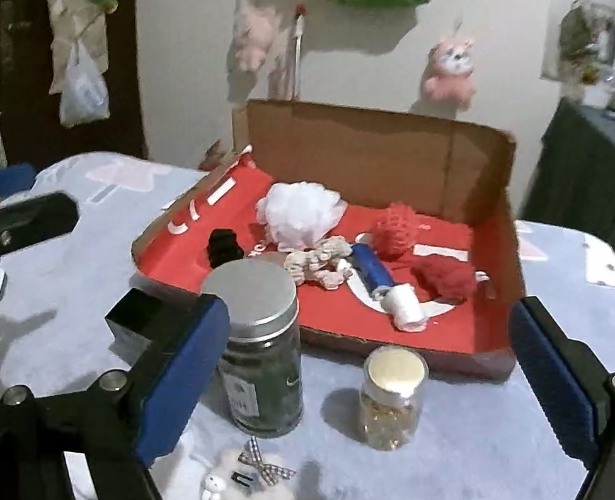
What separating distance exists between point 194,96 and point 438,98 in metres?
1.066

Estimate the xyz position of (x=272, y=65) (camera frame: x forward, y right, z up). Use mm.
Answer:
(1418, -156, 717)

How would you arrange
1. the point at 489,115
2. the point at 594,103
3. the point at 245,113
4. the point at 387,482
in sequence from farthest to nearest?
the point at 489,115
the point at 594,103
the point at 245,113
the point at 387,482

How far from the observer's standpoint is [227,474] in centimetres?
23.2

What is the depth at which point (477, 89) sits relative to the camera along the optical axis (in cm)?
122.2

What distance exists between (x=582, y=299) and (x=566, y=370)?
38.6 centimetres

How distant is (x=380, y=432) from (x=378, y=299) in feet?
0.523

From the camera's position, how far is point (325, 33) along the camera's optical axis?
1.283 m

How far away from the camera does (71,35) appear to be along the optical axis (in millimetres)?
1118

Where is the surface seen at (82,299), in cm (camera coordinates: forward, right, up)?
(38.2, -25.3, -6.3)

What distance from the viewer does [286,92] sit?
1.440 metres

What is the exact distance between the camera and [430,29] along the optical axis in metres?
1.157

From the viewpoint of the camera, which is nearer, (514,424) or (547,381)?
(547,381)

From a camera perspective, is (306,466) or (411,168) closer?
(306,466)

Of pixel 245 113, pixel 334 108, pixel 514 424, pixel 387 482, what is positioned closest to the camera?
pixel 387 482

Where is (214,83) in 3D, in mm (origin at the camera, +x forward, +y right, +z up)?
(1547, -422, 700)

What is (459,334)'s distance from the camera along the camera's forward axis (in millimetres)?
339

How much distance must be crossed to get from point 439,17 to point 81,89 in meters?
1.338

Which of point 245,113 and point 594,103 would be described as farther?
point 594,103

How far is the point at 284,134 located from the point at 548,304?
0.398 m

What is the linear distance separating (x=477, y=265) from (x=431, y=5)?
1.123 meters

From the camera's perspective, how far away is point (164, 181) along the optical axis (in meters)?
0.608

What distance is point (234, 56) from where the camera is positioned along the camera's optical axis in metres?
1.448
